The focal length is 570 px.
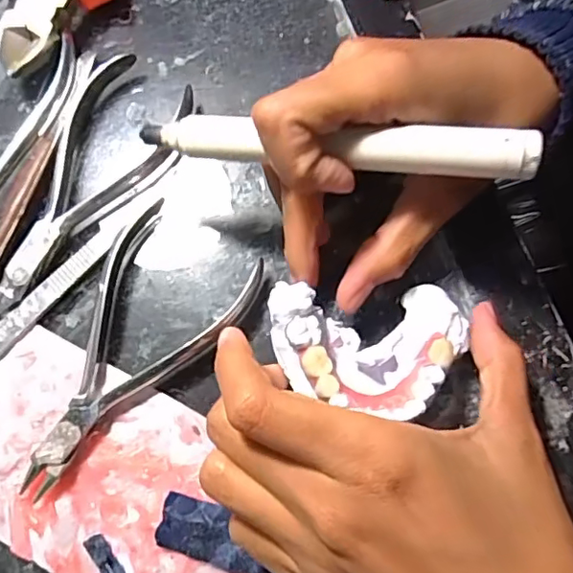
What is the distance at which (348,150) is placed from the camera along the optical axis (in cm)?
18.8

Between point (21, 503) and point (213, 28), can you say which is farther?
point (213, 28)

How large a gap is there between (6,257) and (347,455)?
0.16 m

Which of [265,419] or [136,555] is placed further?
[136,555]

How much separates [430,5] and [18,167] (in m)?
1.09

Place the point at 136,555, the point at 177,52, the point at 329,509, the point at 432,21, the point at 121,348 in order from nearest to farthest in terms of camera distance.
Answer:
the point at 329,509 → the point at 136,555 → the point at 121,348 → the point at 177,52 → the point at 432,21

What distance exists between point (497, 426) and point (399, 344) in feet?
0.16

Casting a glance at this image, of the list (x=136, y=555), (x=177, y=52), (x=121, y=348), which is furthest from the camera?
(x=177, y=52)

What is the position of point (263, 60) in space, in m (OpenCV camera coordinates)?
(-0.010, -0.104, 0.263)

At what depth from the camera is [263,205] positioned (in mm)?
246

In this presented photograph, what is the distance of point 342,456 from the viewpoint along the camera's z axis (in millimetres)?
158

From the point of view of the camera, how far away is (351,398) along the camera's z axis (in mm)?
198

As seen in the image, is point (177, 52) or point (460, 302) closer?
point (460, 302)

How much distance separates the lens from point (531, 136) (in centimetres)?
17.9

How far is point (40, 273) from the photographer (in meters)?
0.23

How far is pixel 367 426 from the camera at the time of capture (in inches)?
6.32

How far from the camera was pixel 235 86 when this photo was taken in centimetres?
26.1

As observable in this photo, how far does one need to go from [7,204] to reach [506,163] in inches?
7.73

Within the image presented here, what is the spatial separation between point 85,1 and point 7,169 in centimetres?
8.5

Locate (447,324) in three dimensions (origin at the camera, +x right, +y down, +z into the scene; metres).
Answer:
(0.061, 0.014, 0.214)

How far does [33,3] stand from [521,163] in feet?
0.71

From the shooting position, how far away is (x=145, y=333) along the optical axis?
23.6 centimetres

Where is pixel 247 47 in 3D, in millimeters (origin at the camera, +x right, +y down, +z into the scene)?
(-18, -112, 266)
